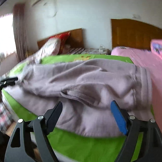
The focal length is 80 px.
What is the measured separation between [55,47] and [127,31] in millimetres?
1340

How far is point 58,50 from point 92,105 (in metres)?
1.360

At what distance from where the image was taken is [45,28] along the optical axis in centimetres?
157.9

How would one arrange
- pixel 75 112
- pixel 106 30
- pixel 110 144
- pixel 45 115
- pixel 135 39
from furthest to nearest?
pixel 106 30 → pixel 135 39 → pixel 75 112 → pixel 110 144 → pixel 45 115

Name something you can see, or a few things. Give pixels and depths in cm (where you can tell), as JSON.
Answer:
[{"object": "pants", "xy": [86, 79]}, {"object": "green mat", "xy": [81, 144], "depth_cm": 11.9}]

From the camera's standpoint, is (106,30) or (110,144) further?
(106,30)

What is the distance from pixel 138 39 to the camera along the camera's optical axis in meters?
0.953

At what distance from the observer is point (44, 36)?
1737mm

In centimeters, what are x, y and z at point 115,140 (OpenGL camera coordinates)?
(6.7, -12.2, -11.2)

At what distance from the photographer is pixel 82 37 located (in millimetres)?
1465

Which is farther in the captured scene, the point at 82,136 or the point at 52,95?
the point at 52,95

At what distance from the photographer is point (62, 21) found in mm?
1379

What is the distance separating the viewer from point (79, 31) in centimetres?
140.3

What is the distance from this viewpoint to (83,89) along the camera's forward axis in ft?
0.619

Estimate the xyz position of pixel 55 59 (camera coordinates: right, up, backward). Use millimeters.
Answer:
(-207, 171, -587)

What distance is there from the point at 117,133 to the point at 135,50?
1.243m

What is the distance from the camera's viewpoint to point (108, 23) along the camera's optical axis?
112.5 cm

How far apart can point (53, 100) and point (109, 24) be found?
1.603 m
